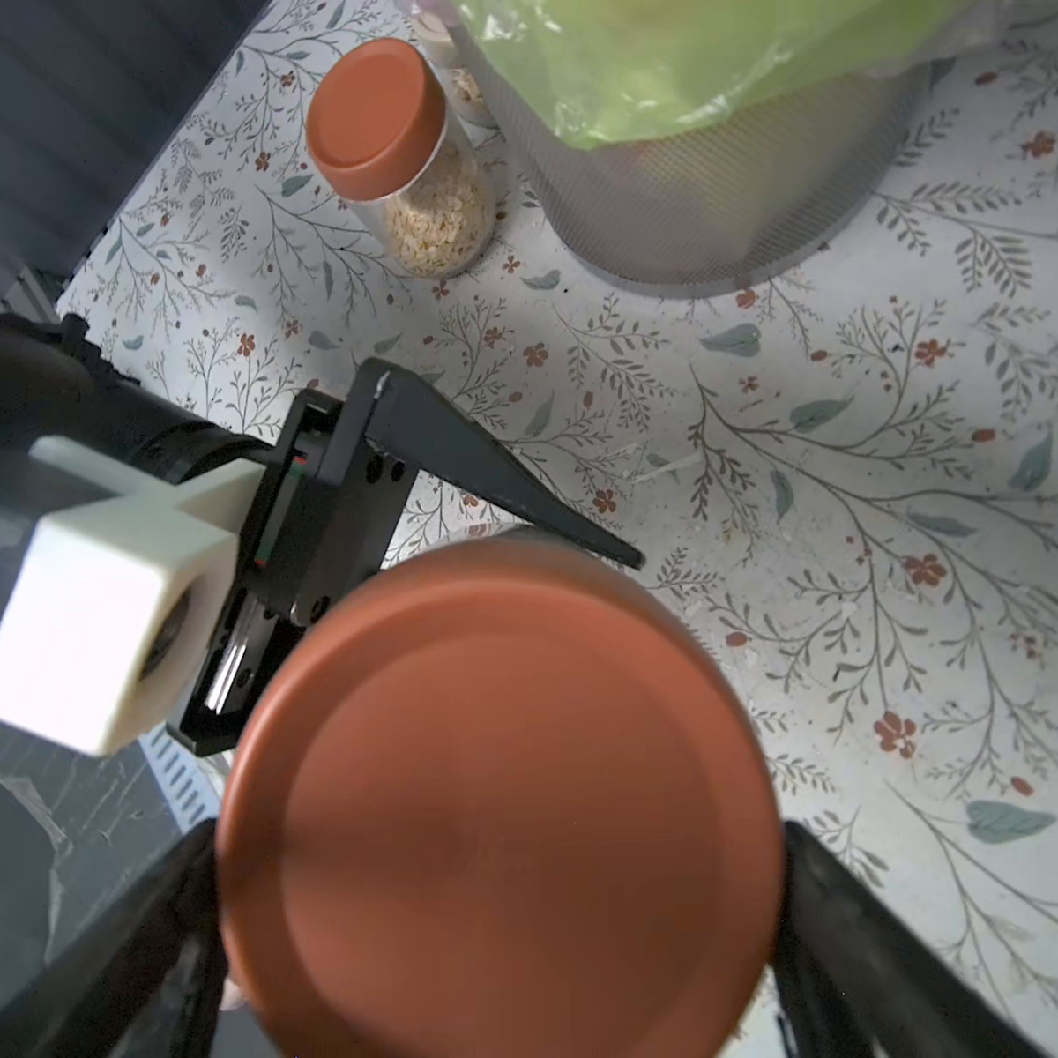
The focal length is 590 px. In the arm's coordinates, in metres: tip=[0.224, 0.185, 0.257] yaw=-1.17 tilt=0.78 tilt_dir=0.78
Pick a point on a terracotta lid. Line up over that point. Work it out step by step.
Terracotta lid: at (391, 145)
Where the gripper would land: (510, 857)
Error right in the picture ≈ -0.118 m
Error up in the picture ≈ 0.288 m
Picture right, in the arm's axes = (cos(yaw), sin(yaw)) = (cos(-1.17), sin(-1.17)) = (0.390, -0.921)
Picture up, in the arm's axes = (-sin(yaw), cos(yaw)) = (0.921, 0.390)
Move = error right × picture right + error up × picture up = -0.118 × (0.390, -0.921) + 0.288 × (0.921, 0.390) = (0.219, 0.221) m
Goal = tip + move = (0.224, 0.185) + (0.219, 0.221) = (0.443, 0.406) m
Length of the move = √(0.219² + 0.221²) = 0.311 m
Lined up before moving (within 0.02 m)? 0.311 ≥ 0.02, so no
